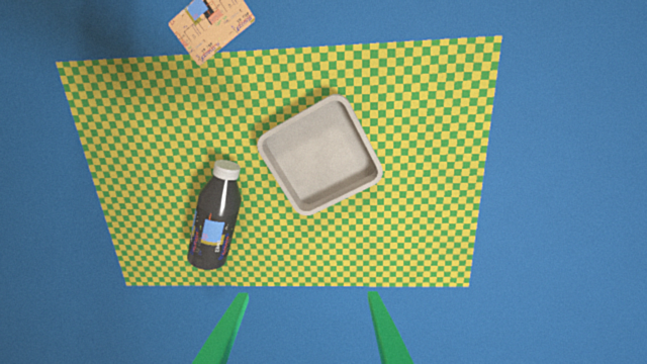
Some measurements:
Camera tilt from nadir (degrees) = 20°
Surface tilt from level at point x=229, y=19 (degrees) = 0°
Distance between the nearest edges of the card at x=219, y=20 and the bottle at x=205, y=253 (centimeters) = 11 centimetres
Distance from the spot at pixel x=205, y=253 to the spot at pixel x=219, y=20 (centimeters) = 27 centimetres
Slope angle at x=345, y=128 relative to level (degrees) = 0°
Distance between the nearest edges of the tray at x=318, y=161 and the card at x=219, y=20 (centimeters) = 11 centimetres
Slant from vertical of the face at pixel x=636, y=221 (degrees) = 90°
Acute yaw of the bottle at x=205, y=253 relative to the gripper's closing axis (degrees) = 71°
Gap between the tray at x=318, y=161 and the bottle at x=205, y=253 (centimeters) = 3 centimetres
